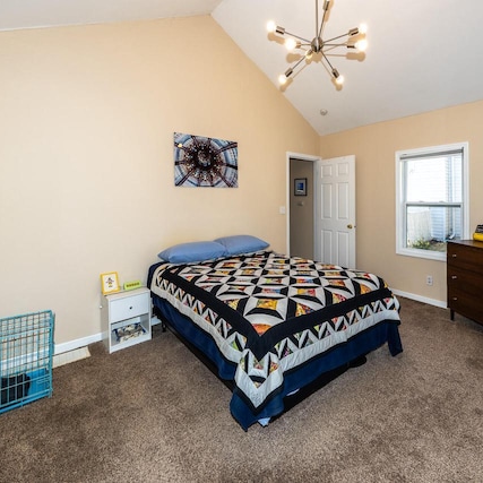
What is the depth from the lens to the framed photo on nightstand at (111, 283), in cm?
295.3
